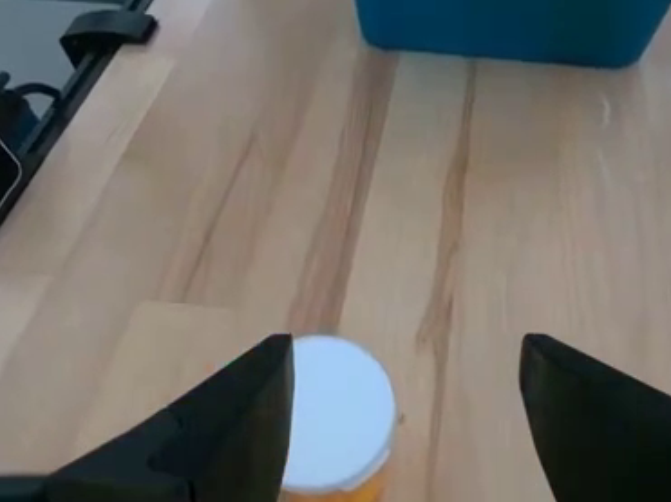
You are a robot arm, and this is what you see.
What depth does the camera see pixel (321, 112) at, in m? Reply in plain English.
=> Looking through the camera, pixel (321, 112) is about 0.34 meters away.
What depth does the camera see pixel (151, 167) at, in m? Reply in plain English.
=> Looking through the camera, pixel (151, 167) is about 0.32 meters away.
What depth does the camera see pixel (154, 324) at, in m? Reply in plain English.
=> Looking through the camera, pixel (154, 324) is about 0.26 meters away.
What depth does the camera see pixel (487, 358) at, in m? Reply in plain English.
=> Looking through the camera, pixel (487, 358) is about 0.24 meters away.
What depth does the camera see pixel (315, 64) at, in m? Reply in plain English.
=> Looking through the camera, pixel (315, 64) is about 0.36 meters away.
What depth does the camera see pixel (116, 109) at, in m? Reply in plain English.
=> Looking through the camera, pixel (116, 109) is about 0.35 meters away.
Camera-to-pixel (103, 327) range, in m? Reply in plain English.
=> The distance between the lens and pixel (103, 327) is 0.26 meters.
